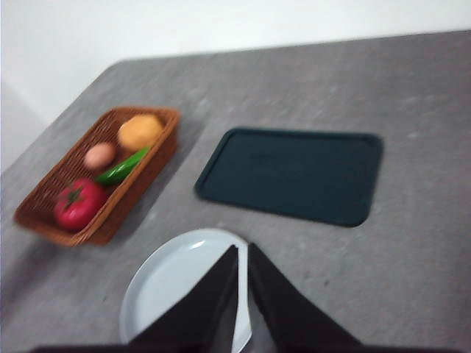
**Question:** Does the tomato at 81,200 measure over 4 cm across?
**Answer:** Yes.

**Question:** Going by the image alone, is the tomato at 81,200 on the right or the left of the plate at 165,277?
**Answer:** Left.

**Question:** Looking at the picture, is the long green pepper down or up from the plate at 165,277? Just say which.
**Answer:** Up.

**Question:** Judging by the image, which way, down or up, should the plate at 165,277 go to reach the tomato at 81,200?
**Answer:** Up.

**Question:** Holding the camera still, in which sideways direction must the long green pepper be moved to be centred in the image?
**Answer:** Right.

